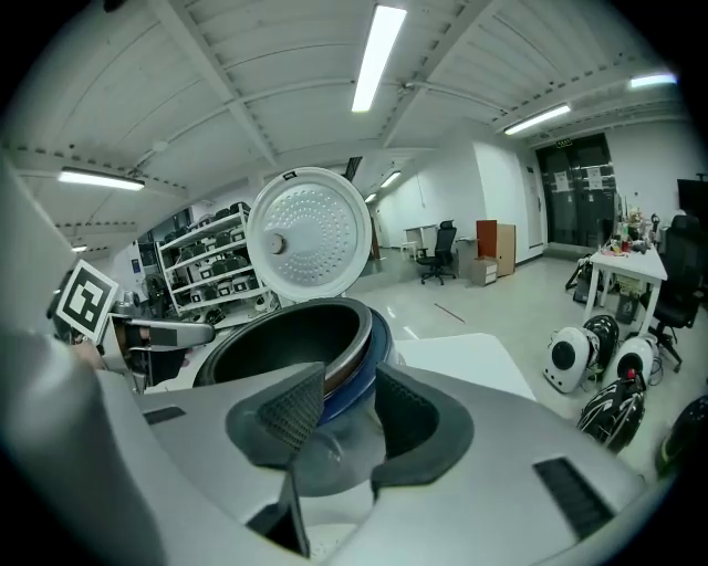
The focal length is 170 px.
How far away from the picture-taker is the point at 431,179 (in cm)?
321.6

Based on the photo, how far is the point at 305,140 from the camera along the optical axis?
2299 mm

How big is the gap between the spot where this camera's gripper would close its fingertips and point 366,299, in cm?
274.5

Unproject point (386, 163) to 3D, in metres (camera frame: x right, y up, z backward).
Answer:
(0.870, 2.913, -3.640)

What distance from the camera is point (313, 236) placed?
318mm

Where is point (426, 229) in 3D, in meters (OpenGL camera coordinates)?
(1.710, 1.149, -3.560)

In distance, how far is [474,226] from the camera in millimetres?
2546

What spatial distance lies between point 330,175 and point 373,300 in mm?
2527

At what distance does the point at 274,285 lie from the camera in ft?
1.111

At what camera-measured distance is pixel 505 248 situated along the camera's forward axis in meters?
2.191

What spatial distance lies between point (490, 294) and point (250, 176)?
4.312m

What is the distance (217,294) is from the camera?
97.28 inches

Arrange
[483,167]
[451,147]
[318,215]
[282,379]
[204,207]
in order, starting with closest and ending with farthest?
[282,379] < [318,215] < [483,167] < [451,147] < [204,207]

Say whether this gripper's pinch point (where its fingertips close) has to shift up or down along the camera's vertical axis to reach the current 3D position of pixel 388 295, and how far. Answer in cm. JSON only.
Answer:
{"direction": "down", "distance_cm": 22.1}

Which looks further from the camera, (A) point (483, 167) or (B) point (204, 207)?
(B) point (204, 207)

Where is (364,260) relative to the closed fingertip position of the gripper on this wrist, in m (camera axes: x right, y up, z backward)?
(0.030, 0.088, -0.194)

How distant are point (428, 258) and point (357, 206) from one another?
309.9cm

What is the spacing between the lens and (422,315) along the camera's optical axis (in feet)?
6.374

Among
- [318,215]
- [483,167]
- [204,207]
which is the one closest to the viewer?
[318,215]

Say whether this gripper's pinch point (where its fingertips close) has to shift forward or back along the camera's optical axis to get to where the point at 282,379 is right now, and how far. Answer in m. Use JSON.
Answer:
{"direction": "back", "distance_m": 0.030}

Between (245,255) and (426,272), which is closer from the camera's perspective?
(245,255)

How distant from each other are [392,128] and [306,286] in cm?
308.7

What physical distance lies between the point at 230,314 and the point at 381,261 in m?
3.797

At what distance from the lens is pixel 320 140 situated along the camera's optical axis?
7.832 ft

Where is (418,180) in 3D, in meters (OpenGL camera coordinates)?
(1.662, 2.457, -3.640)

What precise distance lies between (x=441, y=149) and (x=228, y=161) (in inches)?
157.47
